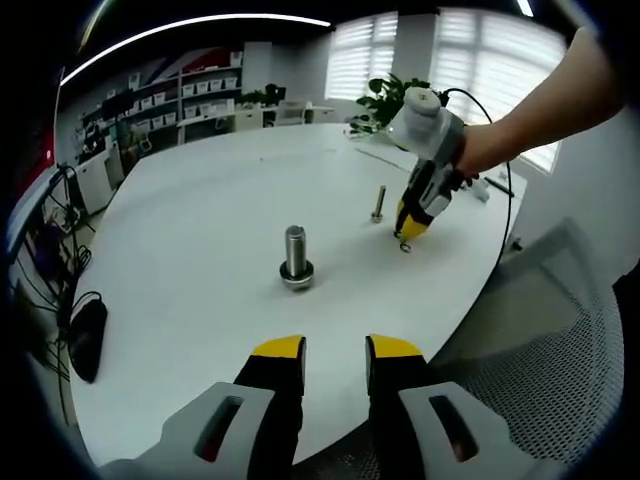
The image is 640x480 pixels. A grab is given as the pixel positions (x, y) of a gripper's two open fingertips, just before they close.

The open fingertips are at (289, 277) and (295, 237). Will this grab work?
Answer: Yes

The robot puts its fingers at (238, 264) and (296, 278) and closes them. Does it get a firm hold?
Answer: No

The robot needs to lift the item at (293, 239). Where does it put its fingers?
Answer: [[266, 256], [326, 257]]

